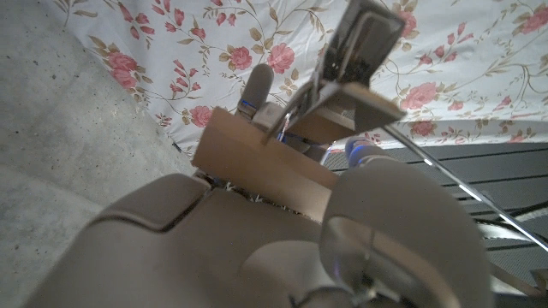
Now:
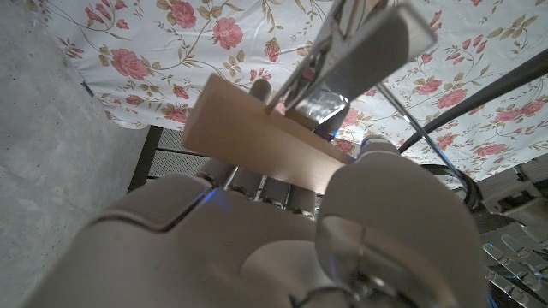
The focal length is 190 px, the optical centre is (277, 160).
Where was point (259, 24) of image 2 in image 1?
[308, 37]
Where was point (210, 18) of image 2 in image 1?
[263, 51]
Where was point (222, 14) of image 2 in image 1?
[273, 44]
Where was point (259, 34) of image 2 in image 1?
[310, 47]
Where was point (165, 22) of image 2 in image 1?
[227, 71]
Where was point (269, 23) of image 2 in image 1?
[319, 32]
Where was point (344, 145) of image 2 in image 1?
[422, 126]
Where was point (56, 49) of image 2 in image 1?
[151, 123]
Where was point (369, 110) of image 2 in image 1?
[451, 78]
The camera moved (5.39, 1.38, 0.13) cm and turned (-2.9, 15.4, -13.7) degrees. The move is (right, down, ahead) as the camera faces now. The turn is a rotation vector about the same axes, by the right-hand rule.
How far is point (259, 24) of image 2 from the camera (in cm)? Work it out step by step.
Same point in image 1: (308, 37)
Lens distortion: small, but non-square pixels can throw off triangulation
Depth by eye ≈ 39.0 cm
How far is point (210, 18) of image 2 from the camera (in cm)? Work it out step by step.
Same point in image 1: (263, 51)
Lens distortion: small, but non-square pixels can throw off triangulation
Depth by eye ≈ 38.4 cm
